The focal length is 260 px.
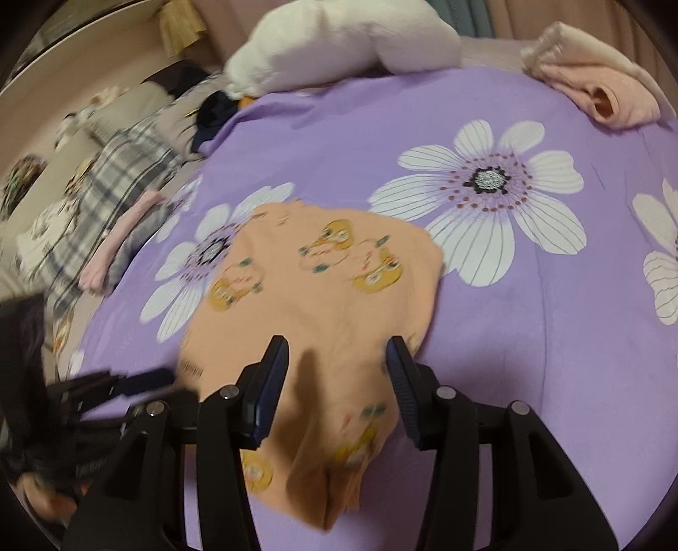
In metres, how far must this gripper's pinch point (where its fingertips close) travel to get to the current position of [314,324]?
0.04

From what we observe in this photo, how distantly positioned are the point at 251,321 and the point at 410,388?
0.430ft

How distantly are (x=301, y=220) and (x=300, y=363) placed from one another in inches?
5.06

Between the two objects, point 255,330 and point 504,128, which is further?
point 504,128

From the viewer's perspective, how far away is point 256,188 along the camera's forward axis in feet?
1.22

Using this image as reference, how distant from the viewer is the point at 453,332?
0.16 meters

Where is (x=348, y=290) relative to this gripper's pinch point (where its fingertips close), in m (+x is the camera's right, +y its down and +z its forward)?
(0.004, -0.029, 0.031)

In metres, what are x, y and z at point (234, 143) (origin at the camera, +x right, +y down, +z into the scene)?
(-0.209, -0.266, 0.435)

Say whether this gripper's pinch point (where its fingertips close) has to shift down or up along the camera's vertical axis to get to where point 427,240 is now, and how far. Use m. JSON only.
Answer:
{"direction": "up", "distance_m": 0.061}

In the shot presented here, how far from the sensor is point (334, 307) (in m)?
0.16

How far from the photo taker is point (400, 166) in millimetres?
285

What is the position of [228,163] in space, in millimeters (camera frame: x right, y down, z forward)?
(-210, -215, 422)

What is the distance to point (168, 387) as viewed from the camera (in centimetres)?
17.0

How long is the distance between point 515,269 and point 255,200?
1.087ft

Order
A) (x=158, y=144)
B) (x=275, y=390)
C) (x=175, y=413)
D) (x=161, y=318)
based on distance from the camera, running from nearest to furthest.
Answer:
(x=175, y=413) < (x=275, y=390) < (x=161, y=318) < (x=158, y=144)

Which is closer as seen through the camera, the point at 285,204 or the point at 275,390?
the point at 275,390

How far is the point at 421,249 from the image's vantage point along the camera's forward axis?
0.522 feet

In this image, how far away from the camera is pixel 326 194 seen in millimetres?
294

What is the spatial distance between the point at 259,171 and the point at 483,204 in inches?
13.61

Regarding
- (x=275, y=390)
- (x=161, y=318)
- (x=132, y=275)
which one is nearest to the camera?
(x=275, y=390)

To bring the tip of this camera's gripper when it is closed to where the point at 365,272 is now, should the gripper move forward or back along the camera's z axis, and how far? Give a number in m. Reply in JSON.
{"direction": "forward", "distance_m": 0.034}

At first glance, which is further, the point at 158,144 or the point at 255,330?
the point at 158,144

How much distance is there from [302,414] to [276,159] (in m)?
0.40

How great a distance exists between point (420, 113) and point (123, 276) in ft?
2.00

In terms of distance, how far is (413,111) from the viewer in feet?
1.05

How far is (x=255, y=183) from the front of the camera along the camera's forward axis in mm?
384

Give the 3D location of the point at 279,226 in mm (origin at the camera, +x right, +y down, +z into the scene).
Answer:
(-56, -47, 231)
